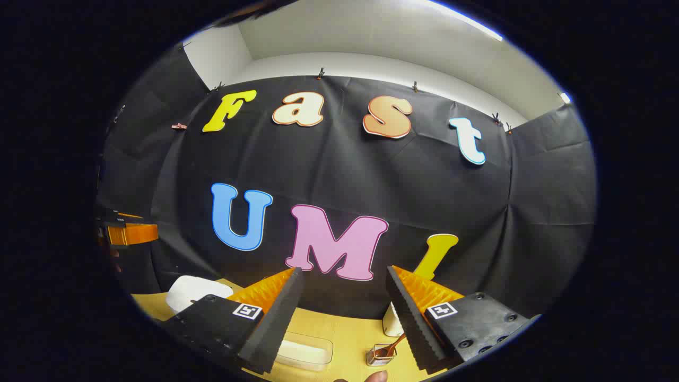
1. Could you estimate how far pixel (283, 86) is from the camera in metres? A rough figure will do. Digits only.
0.65
2. Could you estimate how far pixel (217, 152) is from the camera in metres? A rough figure will do. Digits only.
0.57
3. Could you estimate how far pixel (413, 181) is from the camera in metres? A rough figure will do. Digits only.
0.59
